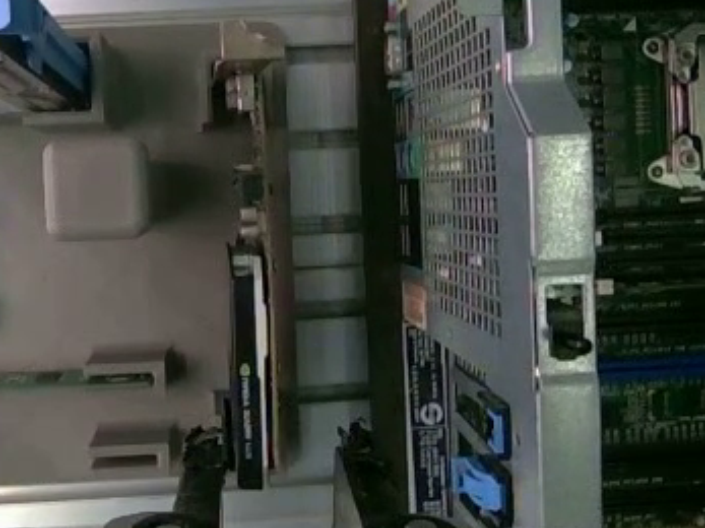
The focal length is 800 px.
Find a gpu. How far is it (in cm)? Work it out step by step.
Location: (248, 340)
Edges: (249, 252), (252, 488)
Size in the image = sqrt((252 - 249)**2 + (488 - 252)**2) = 236 px
Real size ~ 8.9 cm
Distance = focal length * real size / size in the image = 800 * 8.9 / 236 = 30.2 cm
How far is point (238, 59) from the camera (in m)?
0.25
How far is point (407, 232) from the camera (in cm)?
34.4
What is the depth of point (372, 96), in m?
0.36
